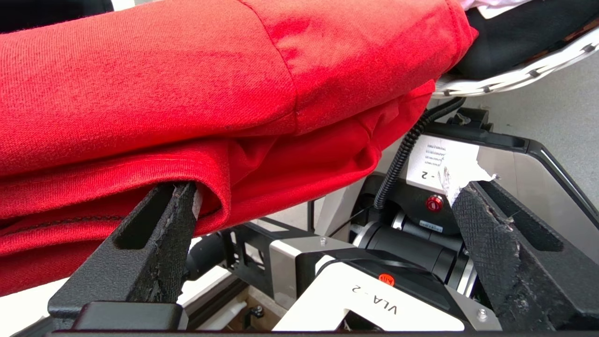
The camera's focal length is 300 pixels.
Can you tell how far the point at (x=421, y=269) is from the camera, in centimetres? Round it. About 41 cm from the camera.
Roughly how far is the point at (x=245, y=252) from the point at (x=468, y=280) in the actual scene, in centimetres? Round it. It comes to 36 cm.
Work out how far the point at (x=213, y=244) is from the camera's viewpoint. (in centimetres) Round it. It's 53 cm away.
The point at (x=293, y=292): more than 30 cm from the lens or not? yes
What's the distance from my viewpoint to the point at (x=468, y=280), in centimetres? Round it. I'd say 43 cm.
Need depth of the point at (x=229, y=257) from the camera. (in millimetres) About 559 mm from the camera.
